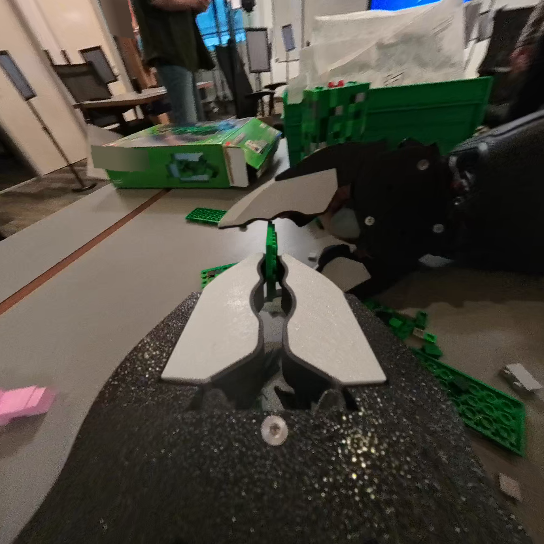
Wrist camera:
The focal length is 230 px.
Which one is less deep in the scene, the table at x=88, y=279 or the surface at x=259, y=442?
the surface at x=259, y=442
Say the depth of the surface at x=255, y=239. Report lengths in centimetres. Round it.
Maybe 30 centimetres.
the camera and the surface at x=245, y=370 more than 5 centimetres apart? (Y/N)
Y.
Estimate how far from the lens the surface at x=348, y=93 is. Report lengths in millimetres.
Looks like 241 millimetres.
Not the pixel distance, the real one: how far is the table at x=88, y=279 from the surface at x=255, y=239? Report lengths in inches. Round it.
~8 inches
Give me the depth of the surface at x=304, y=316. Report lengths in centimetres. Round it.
The depth is 8 centimetres.
